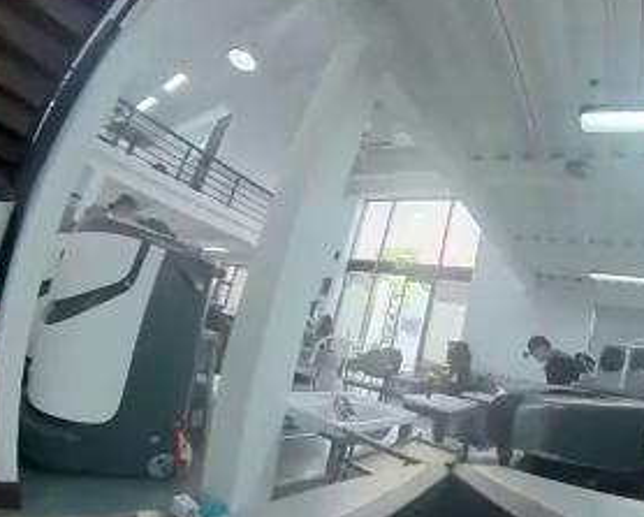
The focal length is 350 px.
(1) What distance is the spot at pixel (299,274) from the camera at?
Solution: About 1.54 m
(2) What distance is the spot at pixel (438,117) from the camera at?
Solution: About 2.34 m
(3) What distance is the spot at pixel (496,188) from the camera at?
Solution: About 3.09 m
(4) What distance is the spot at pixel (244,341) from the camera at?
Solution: About 1.49 m
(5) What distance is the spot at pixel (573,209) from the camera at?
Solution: About 2.92 m
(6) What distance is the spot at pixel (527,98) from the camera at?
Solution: About 1.93 m
